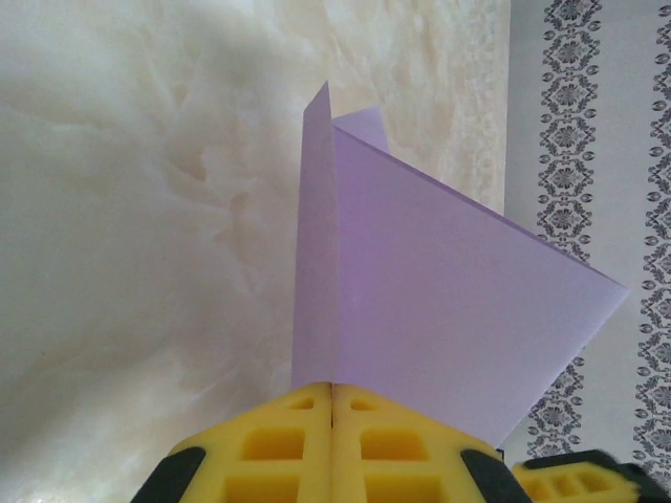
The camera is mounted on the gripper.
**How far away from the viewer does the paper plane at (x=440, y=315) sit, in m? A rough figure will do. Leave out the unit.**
0.10

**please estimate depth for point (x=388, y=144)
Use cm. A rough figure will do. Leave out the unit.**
22

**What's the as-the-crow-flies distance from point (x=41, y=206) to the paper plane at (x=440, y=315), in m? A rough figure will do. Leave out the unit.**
0.09

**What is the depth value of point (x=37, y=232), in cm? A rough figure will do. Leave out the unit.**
8

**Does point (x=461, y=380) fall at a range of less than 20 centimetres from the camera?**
yes

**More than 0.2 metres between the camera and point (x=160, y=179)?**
no

